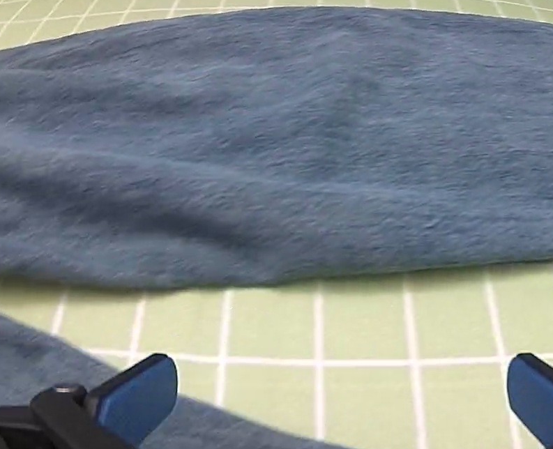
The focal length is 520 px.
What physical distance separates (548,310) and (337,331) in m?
0.098

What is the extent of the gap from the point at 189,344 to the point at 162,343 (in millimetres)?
11

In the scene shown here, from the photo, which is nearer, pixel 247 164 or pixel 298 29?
pixel 247 164

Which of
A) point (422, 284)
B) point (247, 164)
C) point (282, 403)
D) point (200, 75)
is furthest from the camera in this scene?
point (200, 75)

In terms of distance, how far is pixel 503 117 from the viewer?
0.941ft

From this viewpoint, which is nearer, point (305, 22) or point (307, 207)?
point (307, 207)

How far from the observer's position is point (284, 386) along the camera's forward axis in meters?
0.193

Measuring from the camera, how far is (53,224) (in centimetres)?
22.9

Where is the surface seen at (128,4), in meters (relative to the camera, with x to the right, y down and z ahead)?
(-0.129, -0.183, 0.397)

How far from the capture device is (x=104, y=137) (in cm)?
27.0

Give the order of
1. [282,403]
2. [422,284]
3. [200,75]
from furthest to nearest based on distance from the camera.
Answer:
1. [200,75]
2. [422,284]
3. [282,403]

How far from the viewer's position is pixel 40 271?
0.216 m

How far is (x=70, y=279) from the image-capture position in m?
0.216

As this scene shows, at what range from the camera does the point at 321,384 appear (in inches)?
7.59

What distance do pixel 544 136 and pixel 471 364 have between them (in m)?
0.157

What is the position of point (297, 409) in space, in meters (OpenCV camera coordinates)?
(0.007, 0.069, 0.186)

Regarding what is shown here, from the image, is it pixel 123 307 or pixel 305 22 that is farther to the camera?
pixel 305 22

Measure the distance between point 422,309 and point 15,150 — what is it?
0.714 feet

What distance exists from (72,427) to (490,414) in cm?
16.2

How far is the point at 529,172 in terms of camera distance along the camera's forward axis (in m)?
0.255

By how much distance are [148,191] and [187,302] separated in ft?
0.176

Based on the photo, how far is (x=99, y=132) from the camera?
0.897 ft

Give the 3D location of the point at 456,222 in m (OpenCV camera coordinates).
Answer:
(0.082, -0.001, 0.228)
